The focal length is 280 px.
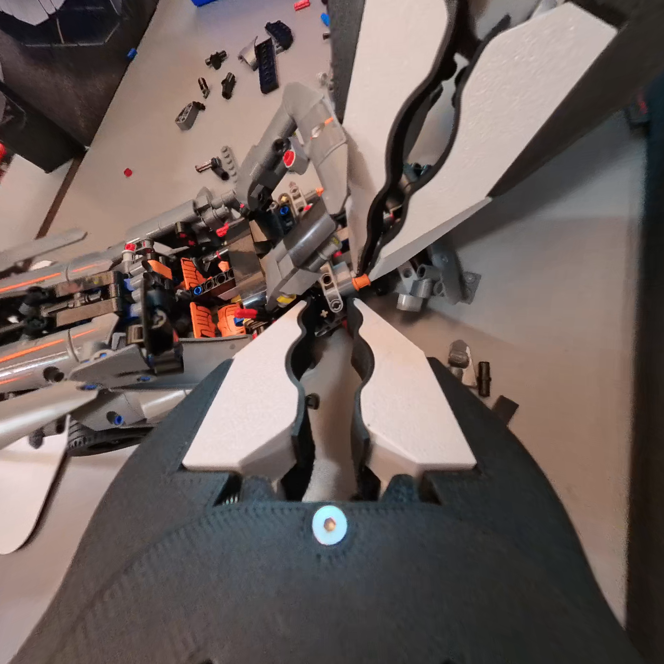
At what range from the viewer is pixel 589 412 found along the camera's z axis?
119 mm

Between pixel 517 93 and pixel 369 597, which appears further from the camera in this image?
pixel 517 93

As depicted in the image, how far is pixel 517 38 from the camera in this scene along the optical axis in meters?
0.070

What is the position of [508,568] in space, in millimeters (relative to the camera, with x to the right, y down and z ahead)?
(28, 37, 44)

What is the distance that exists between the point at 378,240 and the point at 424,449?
0.301 feet

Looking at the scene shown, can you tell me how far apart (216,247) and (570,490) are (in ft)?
0.721

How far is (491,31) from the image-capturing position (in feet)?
0.244

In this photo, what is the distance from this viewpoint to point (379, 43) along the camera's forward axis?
0.269 feet

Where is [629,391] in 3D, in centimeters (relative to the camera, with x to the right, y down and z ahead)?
(12.5, 2.5, 11.7)

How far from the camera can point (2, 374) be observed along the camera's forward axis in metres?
0.125

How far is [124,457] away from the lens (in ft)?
0.636

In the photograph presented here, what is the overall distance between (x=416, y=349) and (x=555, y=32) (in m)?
0.088

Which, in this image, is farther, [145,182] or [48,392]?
[145,182]

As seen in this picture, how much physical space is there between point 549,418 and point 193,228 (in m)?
0.214

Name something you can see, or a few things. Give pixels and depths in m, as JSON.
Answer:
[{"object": "desk", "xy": [538, 323], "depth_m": 0.134}]

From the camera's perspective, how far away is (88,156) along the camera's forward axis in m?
0.326

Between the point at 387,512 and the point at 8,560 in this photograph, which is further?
the point at 8,560

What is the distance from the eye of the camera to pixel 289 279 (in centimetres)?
11.5
